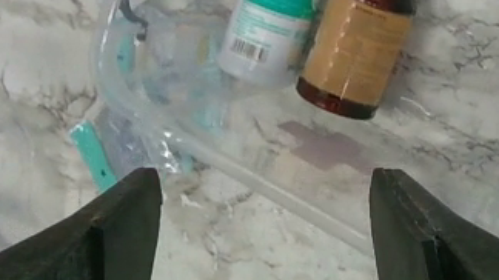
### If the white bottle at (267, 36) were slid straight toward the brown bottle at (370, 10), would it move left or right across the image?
Right

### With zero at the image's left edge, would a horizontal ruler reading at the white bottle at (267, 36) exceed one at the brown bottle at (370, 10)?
No

